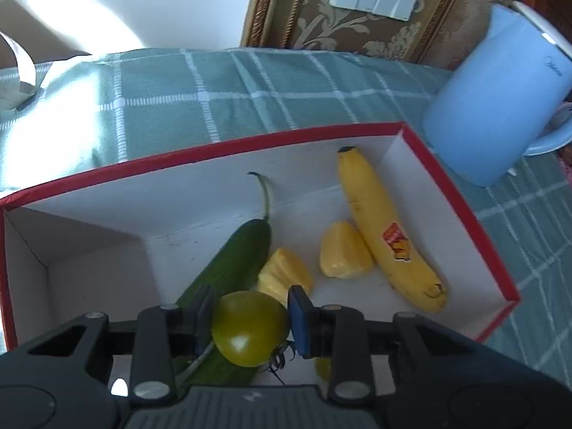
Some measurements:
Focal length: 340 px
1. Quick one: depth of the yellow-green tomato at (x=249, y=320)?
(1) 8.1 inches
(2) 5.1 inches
2
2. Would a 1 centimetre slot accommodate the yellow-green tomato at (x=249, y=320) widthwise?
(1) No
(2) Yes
1
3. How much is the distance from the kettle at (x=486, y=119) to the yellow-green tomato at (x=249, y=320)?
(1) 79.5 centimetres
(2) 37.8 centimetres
2
